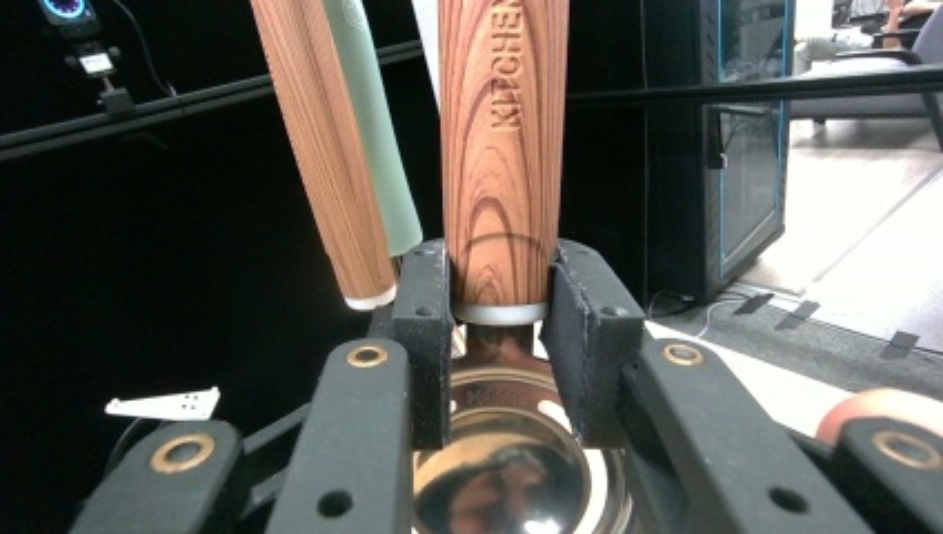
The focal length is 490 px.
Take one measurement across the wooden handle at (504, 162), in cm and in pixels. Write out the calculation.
Actual span ≈ 2.3 cm
Edge pixels: (443, 162), (559, 162)
Span in the image = 559 - 443 = 116 px
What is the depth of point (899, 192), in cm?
206.3
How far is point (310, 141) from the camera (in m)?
0.131
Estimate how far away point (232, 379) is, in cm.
115.2
